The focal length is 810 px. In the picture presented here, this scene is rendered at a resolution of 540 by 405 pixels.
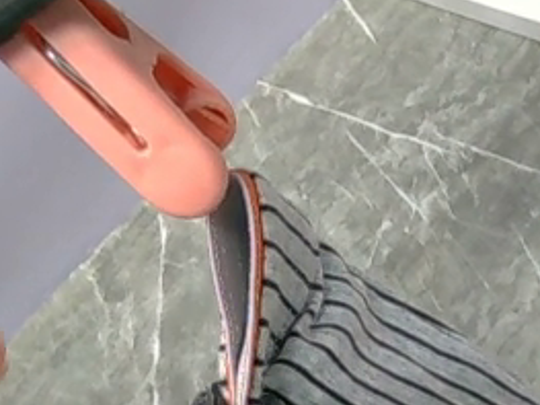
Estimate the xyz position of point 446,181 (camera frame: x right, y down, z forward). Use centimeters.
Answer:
(10.7, -1.2, 49.5)

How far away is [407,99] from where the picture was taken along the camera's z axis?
548mm

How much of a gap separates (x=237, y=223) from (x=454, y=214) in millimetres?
354

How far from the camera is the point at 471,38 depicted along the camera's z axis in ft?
1.810

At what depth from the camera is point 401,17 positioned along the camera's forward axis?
23.48 inches

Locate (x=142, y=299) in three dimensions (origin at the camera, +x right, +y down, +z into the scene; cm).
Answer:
(-8.9, 6.8, 56.1)

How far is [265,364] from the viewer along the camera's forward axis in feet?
0.453

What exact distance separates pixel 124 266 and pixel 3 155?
11.3cm

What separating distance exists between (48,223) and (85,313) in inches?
2.81

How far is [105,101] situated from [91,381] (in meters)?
0.446

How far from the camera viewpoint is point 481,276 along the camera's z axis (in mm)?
447

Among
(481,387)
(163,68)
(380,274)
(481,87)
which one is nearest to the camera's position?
(163,68)

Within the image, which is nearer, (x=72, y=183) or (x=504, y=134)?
(x=504, y=134)

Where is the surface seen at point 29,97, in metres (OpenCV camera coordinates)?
(-0.158, -0.067, 0.547)

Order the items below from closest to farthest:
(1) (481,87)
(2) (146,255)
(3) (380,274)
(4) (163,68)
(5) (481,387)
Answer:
1. (4) (163,68)
2. (5) (481,387)
3. (3) (380,274)
4. (1) (481,87)
5. (2) (146,255)

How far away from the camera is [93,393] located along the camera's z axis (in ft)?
1.752

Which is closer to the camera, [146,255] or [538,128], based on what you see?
[538,128]

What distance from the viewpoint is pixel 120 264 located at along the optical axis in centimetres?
59.3

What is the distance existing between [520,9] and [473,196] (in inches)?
5.17

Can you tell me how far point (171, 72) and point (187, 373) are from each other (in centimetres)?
39.0

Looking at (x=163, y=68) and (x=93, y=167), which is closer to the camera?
(x=163, y=68)

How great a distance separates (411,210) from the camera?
19.49 inches

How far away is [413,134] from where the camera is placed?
0.529 metres
